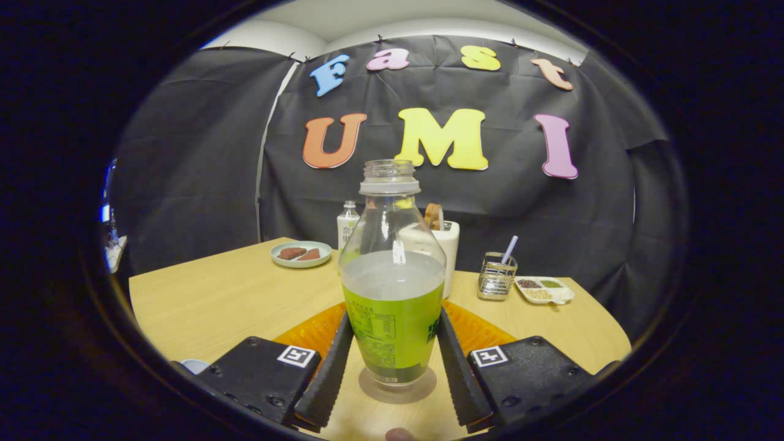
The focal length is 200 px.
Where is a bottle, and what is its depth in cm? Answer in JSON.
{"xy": [393, 268], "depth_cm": 9.4}
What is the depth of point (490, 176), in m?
0.60
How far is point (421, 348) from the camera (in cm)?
10.6
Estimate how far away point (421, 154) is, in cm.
66.5
